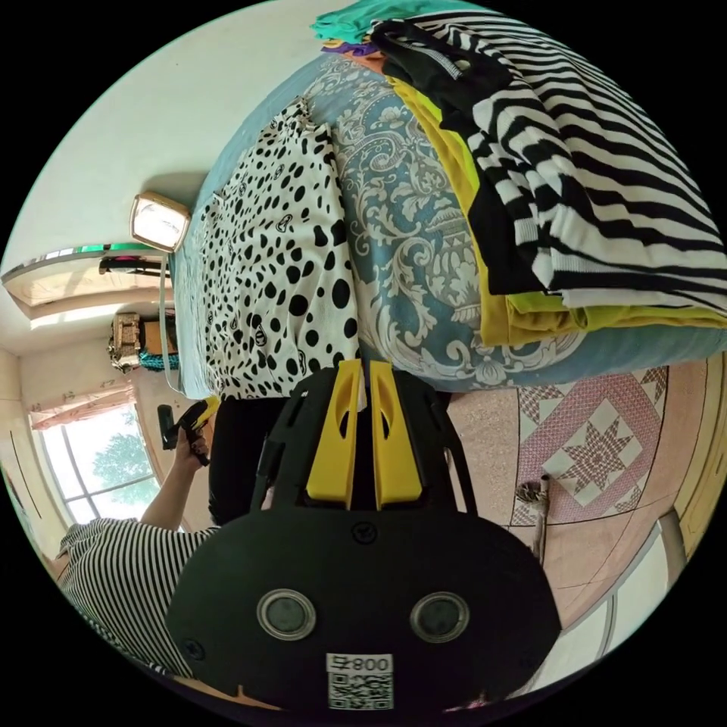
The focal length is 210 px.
[request] From the camera's point of view, which is nearer: the spot at (x=377, y=348) or the spot at (x=242, y=478)?
[reply] the spot at (x=377, y=348)
[request] Which is farther away in this picture, the spot at (x=359, y=254) or the spot at (x=472, y=299)?
[reply] the spot at (x=359, y=254)
[request] Depth of the spot at (x=484, y=331) from the viewer (inches)?
[reply] 6.4 inches
